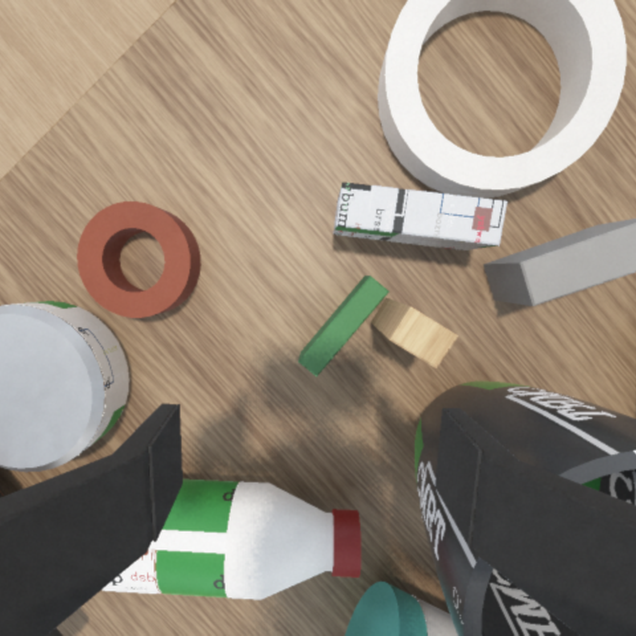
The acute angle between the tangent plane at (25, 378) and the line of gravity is 90 degrees.
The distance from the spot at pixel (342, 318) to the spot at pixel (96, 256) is 0.127 m.
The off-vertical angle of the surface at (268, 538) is 49 degrees.
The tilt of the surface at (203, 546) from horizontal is 24 degrees.
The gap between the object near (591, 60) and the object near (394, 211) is 0.008 m.
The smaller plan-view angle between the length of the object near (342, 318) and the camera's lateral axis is 50 degrees.
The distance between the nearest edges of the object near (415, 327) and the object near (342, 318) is 0.005 m.
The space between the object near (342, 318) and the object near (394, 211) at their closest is 0.019 m.
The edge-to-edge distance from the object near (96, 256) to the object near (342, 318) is 0.067 m.
